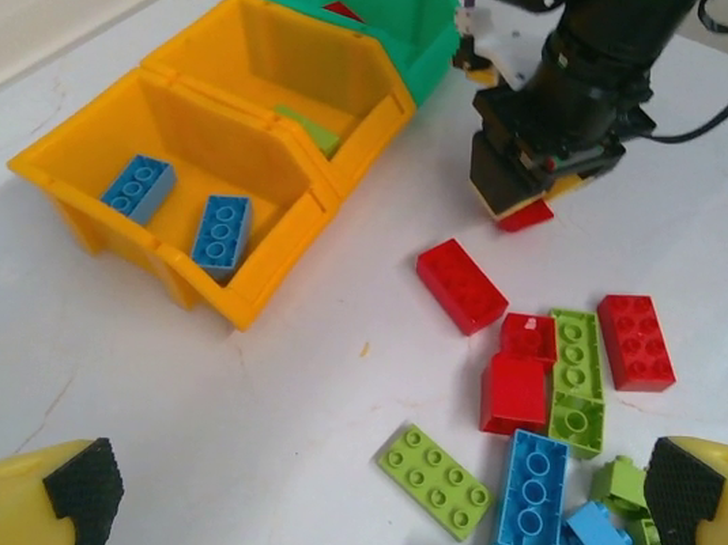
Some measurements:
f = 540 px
Which side of the image centre has room free of the blue brick near (x=225, y=227), right or left?
=> right
Taking the blue lego near (x=140, y=189) as zero, is the gripper's sideways error toward the camera's right or left?
=> right
Which direction in the camera image, right or left, would you advise sending the gripper so it ends up nearer the blue brick near (x=225, y=227)?
=> left
